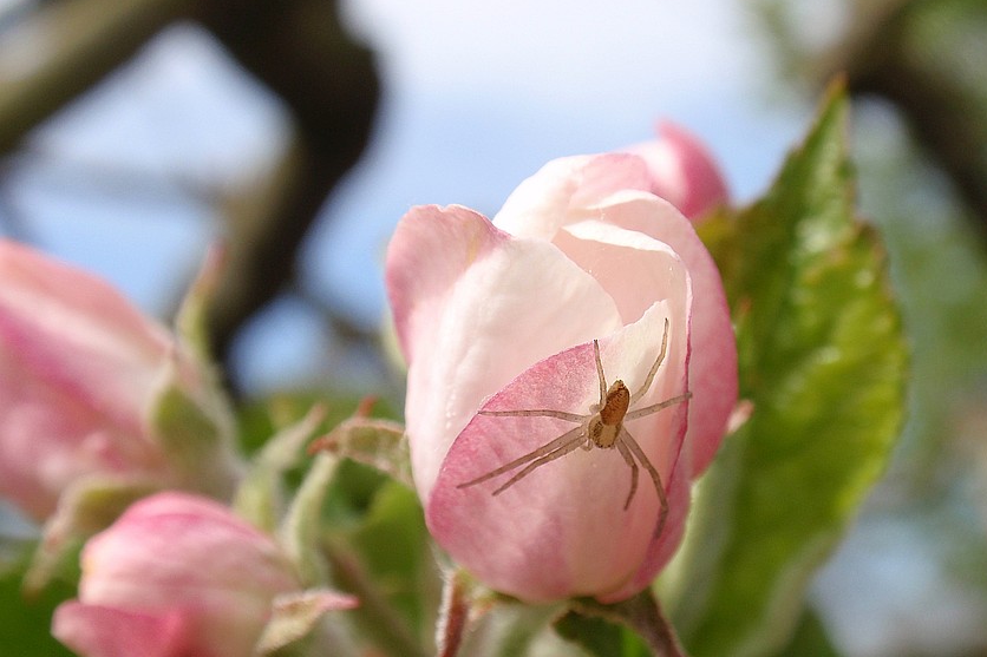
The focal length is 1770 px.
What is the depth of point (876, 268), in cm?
9.1
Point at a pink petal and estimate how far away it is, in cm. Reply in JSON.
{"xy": [566, 490], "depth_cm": 6.8}
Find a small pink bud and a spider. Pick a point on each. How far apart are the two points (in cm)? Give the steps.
Small pink bud: pixel (556, 373), depth: about 6.5 cm
Spider: pixel (596, 432), depth: about 6.7 cm
Gap in the image plane: about 0.3 cm
Depth gap = 6.7 - 6.5 = 0.2 cm
Total distance = sqrt(gap in the image plane^2 + depth gap^2) = sqrt(0.3^2 + 0.2^2) = 0.4 cm
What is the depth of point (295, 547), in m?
0.081
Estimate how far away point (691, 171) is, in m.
0.093
